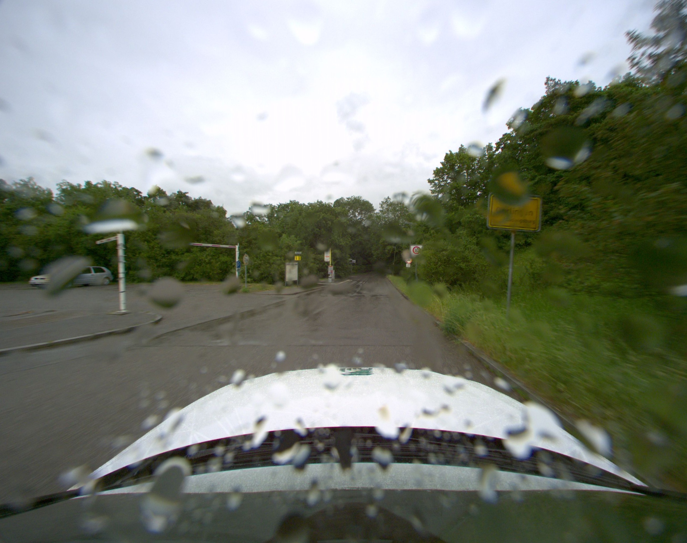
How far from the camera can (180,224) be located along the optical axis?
21.0m

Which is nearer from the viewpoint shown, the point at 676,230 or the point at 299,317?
the point at 676,230

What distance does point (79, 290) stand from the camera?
14.5 meters

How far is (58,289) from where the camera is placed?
619 inches

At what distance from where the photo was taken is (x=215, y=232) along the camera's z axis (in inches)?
908

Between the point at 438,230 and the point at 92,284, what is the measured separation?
90.4 ft

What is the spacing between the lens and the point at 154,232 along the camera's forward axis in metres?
21.4

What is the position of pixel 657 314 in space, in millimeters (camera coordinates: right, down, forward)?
(6107, 860, 5084)

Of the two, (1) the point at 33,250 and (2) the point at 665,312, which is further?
(1) the point at 33,250

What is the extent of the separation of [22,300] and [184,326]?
389 inches

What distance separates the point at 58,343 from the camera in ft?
16.6

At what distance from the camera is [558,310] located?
23.4 ft

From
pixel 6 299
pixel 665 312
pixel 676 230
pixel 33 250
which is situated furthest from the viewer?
pixel 33 250

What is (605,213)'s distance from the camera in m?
3.36

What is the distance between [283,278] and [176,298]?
11533 mm

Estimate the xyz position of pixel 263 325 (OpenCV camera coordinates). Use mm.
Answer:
(-2339, 1502, 7073)

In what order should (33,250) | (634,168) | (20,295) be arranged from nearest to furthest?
(634,168) → (20,295) → (33,250)

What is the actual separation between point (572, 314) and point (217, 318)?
33.0 ft

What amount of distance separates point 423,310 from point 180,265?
2156 cm

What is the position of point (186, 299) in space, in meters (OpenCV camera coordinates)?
(-7.18, 1.29, 11.38)

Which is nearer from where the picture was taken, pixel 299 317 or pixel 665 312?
pixel 665 312

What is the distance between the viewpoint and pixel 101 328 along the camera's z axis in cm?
594

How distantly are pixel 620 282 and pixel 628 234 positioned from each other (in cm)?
105
